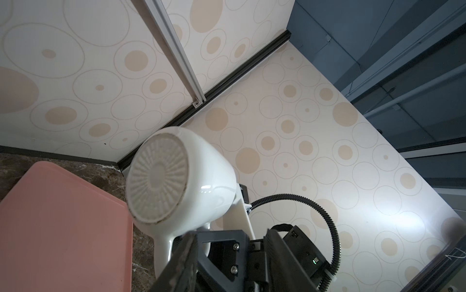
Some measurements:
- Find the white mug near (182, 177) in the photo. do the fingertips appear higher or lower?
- lower
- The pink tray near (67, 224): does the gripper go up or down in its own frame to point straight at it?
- down
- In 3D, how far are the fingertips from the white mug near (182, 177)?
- 2 inches
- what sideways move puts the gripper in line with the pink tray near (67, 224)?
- 14 inches left
